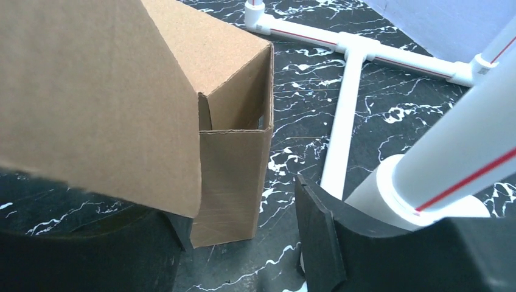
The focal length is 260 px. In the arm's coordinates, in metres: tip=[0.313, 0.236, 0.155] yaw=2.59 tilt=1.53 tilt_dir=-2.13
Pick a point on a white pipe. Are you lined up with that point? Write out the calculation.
White pipe: pixel (338, 153)
Where the gripper would land, going straight down: (244, 179)
Offset right in the image ≈ 0.113 m
Offset up in the image ≈ 0.105 m
Image right, in the arm's axes = (cos(yaw), sin(yaw)) = (cos(2.59), sin(2.59)) = (-0.852, 0.524)
Image up, in the arm's axes = (-sin(yaw), cos(yaw)) = (-0.524, -0.852)
Move = offset right * image right + offset up * image up = 0.113 * (-0.852, 0.524) + 0.105 * (-0.524, -0.852) = (-0.151, -0.030) m
Target = tip + move = (0.313, 0.236) + (-0.151, -0.030) = (0.162, 0.206) m
Distance to move = sqrt((-0.151)^2 + (-0.030)^2) = 0.154 m
Lined up (within 0.02 m)? 0.154 >= 0.02, so no
